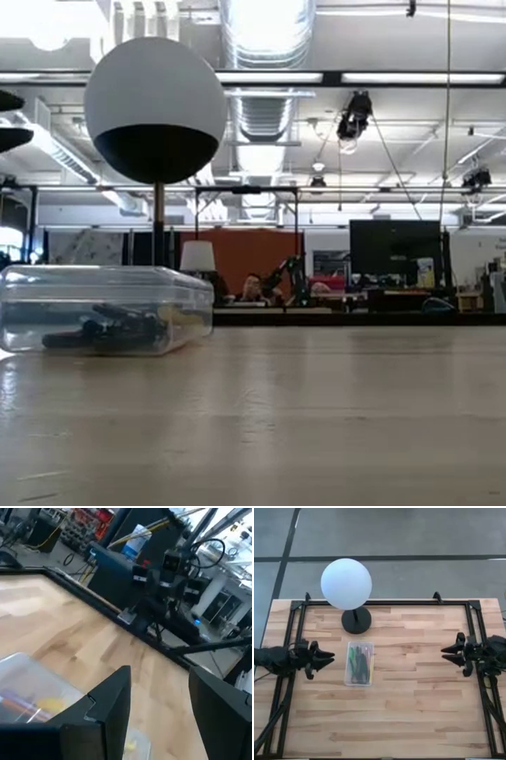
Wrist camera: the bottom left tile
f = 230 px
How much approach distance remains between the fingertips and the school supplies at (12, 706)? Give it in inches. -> 5.1 inches
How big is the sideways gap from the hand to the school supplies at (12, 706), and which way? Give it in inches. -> 6.4 inches to the left
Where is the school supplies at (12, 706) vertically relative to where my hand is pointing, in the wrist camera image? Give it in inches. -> 4.6 inches down
